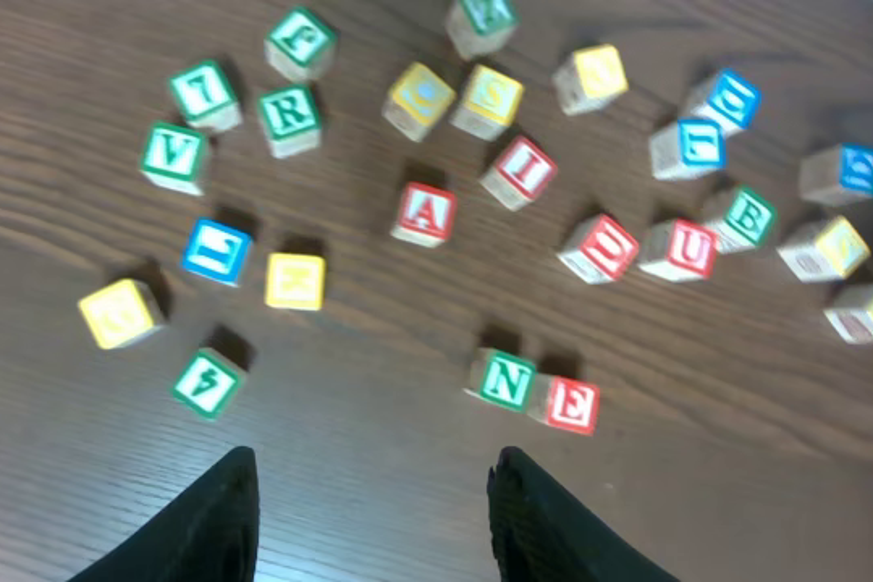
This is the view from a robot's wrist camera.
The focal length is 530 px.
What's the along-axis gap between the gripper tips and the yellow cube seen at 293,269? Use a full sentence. The forward offset of the yellow cube seen at 293,269 from the gripper's fingertips along the gripper's axis is 20.4cm.
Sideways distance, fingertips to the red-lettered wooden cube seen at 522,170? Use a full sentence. Measured sideways from the fingers, the position of the red-lettered wooden cube seen at 522,170 is 9.4cm to the right.
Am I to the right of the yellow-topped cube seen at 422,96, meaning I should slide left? Nope.
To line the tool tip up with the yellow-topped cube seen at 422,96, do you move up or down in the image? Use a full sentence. Judging by the wrist camera, the tool tip reaches alignment with the yellow-topped cube seen at 422,96 by moving up.
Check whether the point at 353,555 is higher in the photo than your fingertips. Nope.
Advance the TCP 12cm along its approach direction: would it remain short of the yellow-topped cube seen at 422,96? Yep.
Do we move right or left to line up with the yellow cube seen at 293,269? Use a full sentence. With respect to the fingers, the yellow cube seen at 293,269 is located on the left.
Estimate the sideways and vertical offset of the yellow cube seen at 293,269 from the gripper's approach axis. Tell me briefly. You'd move 4.4cm to the left and 4.8cm down.
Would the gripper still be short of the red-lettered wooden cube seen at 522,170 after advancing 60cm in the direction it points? Nope.
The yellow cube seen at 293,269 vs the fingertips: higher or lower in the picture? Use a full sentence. In the picture, the yellow cube seen at 293,269 appears higher than the fingertips.
